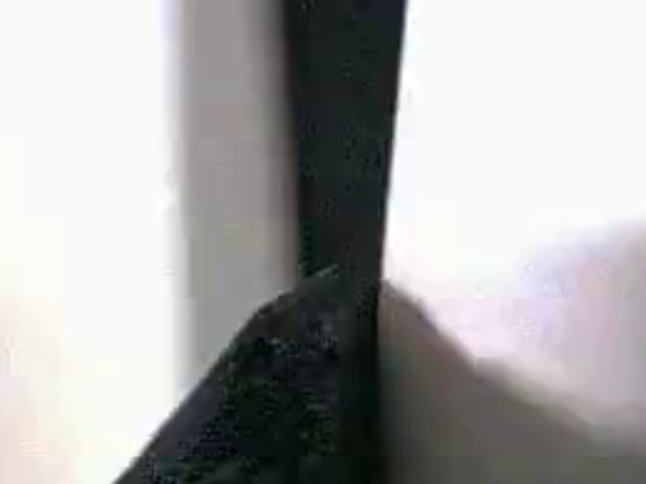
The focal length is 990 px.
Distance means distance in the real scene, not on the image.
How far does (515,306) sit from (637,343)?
0.01 metres

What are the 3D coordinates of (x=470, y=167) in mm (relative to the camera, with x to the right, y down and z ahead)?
(14, -7, 92)

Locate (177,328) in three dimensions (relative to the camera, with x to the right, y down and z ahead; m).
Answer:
(-0.025, 0.015, 0.181)

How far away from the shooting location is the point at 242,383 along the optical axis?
8.5cm

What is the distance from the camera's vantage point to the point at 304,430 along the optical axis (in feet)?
0.26

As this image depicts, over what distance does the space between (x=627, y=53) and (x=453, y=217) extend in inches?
0.86

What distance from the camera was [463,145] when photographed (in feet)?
0.30

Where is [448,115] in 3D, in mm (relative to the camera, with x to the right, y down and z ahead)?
(12, -12, 94)

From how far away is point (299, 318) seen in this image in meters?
0.09

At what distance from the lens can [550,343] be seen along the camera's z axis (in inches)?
3.33

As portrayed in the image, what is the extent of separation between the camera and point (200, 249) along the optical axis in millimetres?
189

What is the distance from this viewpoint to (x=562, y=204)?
8.6 centimetres

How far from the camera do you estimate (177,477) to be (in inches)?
2.90

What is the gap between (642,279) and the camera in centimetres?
8.3
